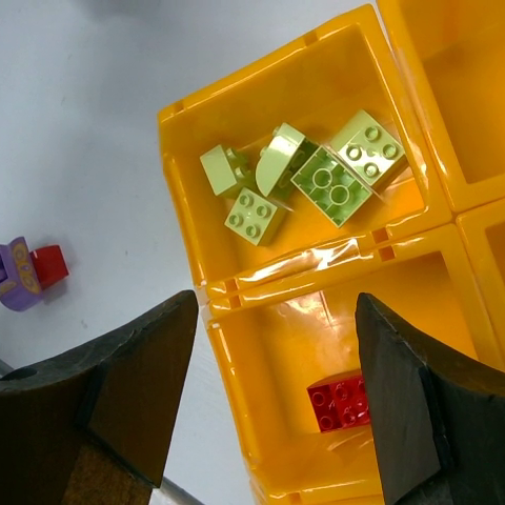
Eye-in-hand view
Measure the sideways offset of the tray at pixel (502, 95) from the jaws. Answer: right 135 millimeters
I need the approach-axis distance from the fingertips to the tray at pixel (502, 95). Answer: 155 millimeters
